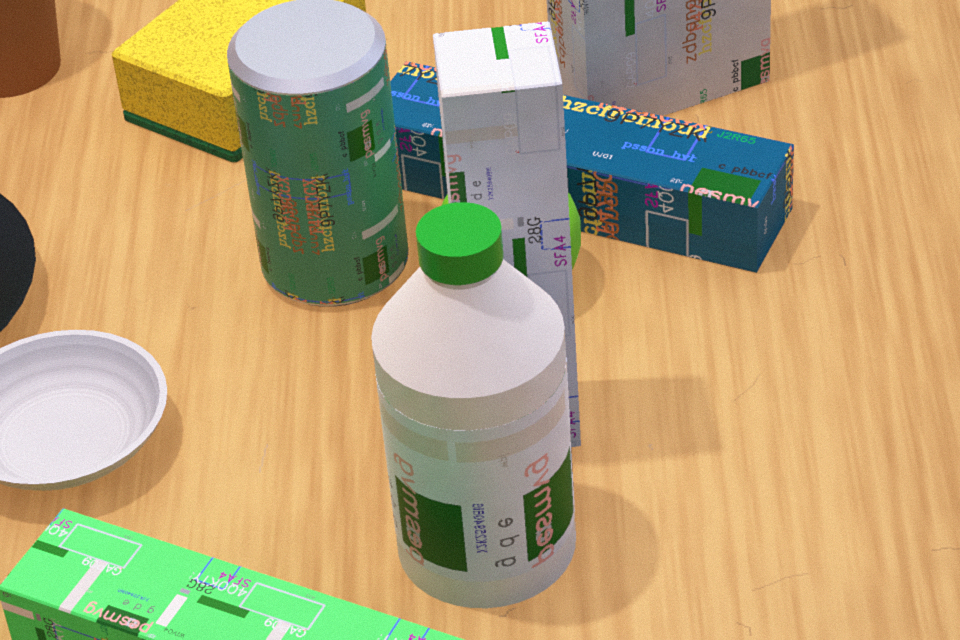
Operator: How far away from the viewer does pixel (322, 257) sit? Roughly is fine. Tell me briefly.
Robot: Pixel (322, 257) sits 105 cm from the camera.
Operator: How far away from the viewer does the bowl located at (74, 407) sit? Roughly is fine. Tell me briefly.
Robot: The bowl located at (74, 407) sits 103 cm from the camera.
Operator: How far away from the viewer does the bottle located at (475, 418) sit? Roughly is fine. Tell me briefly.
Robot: The bottle located at (475, 418) sits 87 cm from the camera.
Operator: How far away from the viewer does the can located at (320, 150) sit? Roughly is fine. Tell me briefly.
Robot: The can located at (320, 150) sits 101 cm from the camera.
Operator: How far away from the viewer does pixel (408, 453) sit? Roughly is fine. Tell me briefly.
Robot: Pixel (408, 453) sits 89 cm from the camera.
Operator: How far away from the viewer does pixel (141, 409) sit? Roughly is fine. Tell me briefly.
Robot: Pixel (141, 409) sits 101 cm from the camera.
